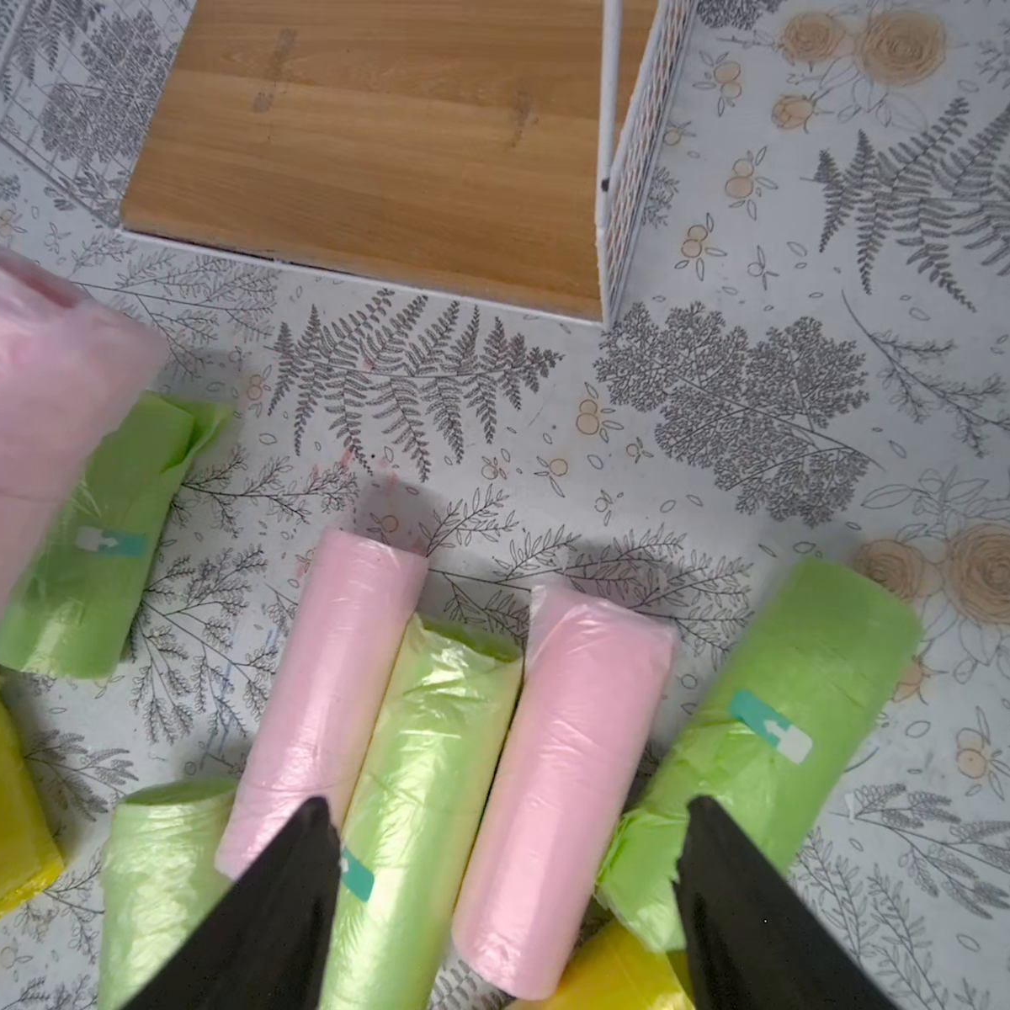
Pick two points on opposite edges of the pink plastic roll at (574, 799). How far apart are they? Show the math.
Physical span ≈ 4.9 cm
Opposite edges: (495, 780), (620, 811)
Apparent span = √((620 − 495)² + (811 − 780)²) = 129 px
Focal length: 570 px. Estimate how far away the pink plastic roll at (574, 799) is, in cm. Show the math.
Distance = focal length × physical span ÷ apparent span = 570 × 4.9 ÷ 129 = 21.7 cm
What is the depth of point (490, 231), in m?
0.284
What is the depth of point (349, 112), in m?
0.310
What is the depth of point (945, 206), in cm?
25.9
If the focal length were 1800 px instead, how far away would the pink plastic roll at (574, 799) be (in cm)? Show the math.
Distance = focal length × physical span ÷ apparent span = 1800 × 4.9 ÷ 129 = 68.4 cm
